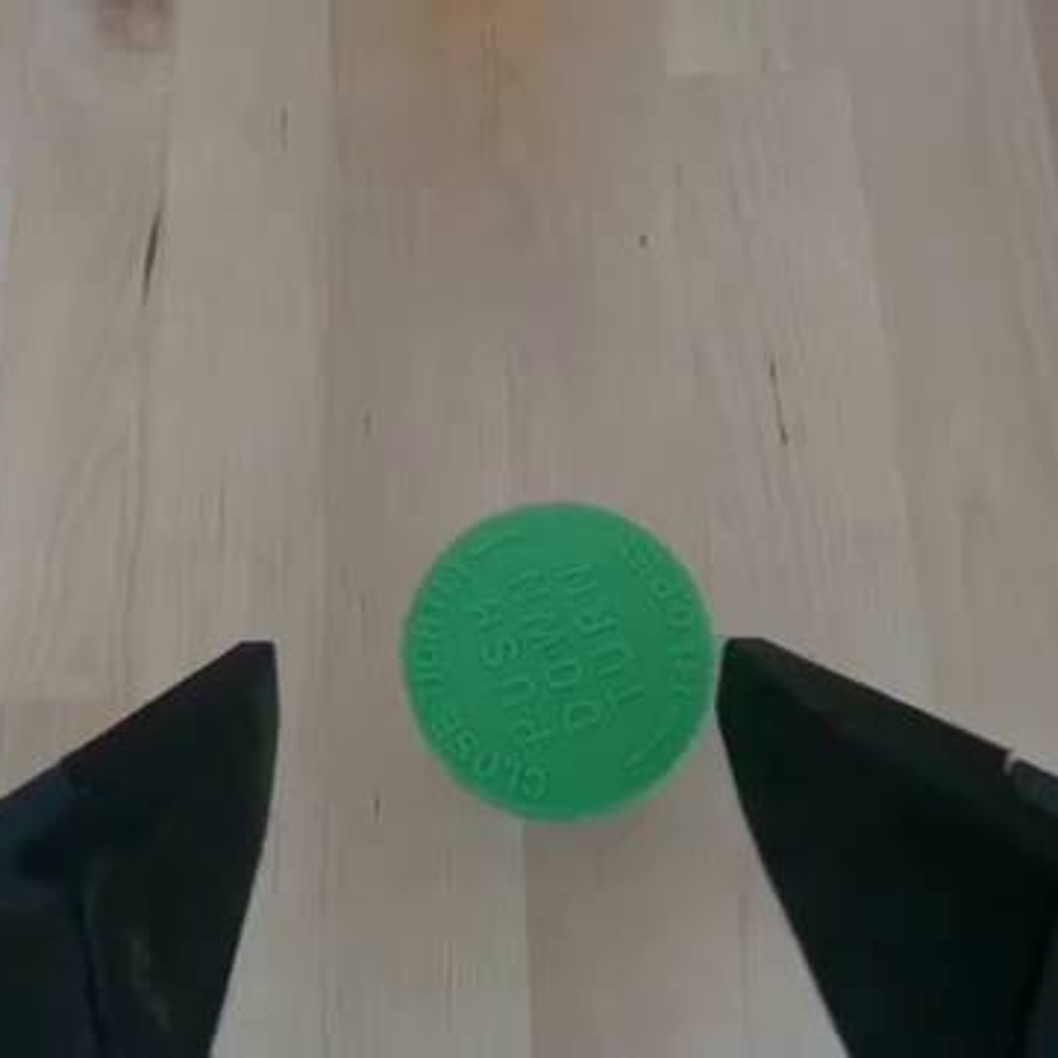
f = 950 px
### How far away does the green cap at [556, 659] sit from the point where this was shot in centimetres?
12.9 cm

### What gripper opening do I need for the green cap at [556, 659] in centimetres?
4.2 cm

